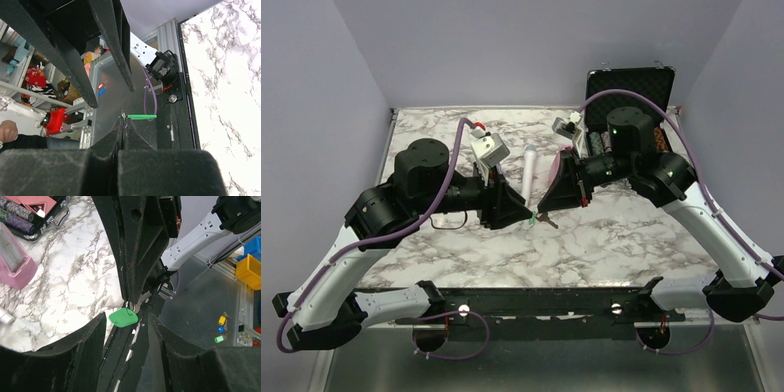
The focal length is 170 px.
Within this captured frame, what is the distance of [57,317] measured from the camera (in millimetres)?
511

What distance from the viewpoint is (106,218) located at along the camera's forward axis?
14.1 centimetres

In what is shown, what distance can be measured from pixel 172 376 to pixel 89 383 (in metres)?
0.05

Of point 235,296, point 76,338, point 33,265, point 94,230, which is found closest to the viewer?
point 76,338

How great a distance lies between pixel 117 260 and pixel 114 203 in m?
0.05

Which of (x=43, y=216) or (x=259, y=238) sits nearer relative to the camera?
(x=43, y=216)

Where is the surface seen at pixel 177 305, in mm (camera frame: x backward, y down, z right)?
(-681, 47, 191)

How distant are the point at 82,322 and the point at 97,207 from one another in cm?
44.2

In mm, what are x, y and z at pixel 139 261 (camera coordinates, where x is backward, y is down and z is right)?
(-159, -31, 9)

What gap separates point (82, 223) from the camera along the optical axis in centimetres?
67.0

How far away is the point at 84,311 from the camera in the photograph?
0.55 metres

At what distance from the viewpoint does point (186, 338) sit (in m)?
0.64

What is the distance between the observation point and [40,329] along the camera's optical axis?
483 mm

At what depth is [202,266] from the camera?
2.701 ft

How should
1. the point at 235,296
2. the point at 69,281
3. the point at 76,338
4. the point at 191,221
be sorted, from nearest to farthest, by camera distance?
the point at 76,338
the point at 69,281
the point at 191,221
the point at 235,296

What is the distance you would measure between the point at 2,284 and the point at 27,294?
0.233 ft

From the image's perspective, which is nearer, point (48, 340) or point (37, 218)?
point (48, 340)

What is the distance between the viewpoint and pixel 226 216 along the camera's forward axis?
0.39 meters

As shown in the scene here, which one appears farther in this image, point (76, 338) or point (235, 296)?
point (235, 296)

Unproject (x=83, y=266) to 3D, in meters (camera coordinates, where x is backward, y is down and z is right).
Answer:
(-0.603, -0.096, -0.166)

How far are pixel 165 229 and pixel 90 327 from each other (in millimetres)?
121

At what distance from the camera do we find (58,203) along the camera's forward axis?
2.045ft

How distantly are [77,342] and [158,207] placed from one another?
0.12 metres
